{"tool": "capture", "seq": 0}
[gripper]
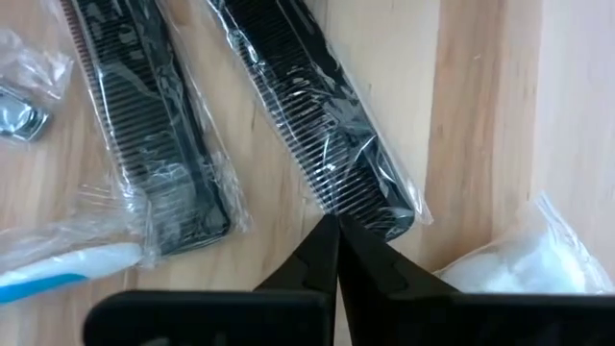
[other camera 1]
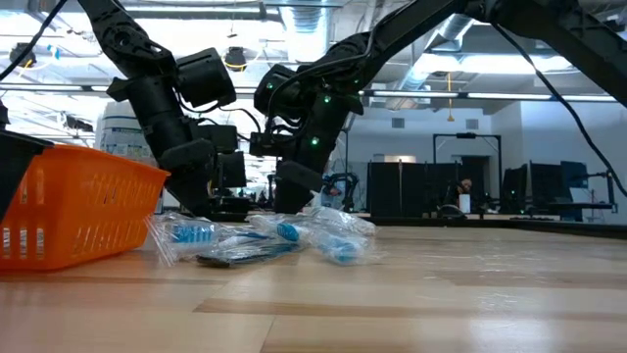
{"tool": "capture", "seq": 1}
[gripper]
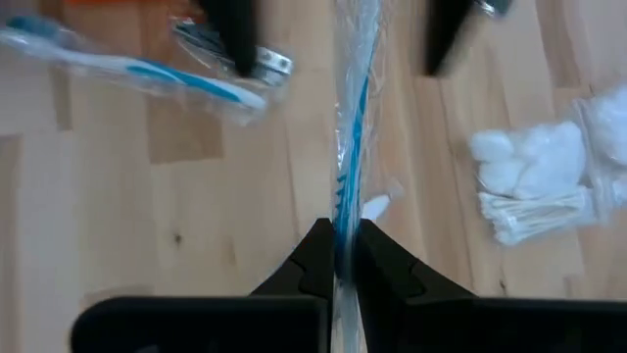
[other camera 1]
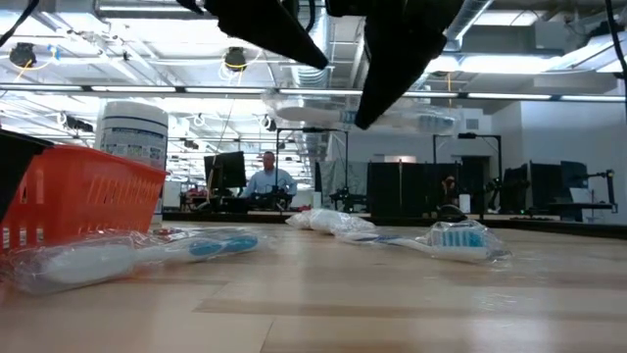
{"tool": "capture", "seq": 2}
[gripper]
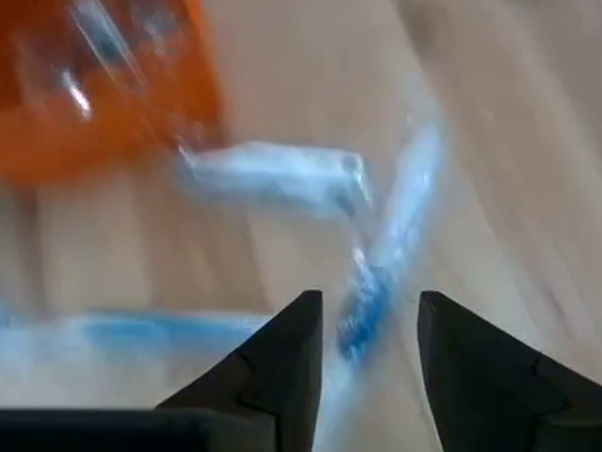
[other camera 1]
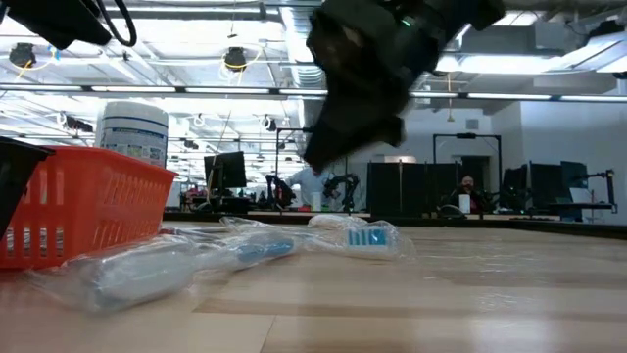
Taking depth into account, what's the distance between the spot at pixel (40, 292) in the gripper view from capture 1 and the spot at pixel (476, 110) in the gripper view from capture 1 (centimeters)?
31.6
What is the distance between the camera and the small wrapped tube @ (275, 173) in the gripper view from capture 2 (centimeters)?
20.1
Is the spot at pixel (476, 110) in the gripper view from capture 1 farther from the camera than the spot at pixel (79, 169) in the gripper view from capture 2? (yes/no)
Yes
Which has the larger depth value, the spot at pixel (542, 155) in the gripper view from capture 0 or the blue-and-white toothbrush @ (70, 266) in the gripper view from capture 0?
spot at pixel (542, 155) in the gripper view from capture 0
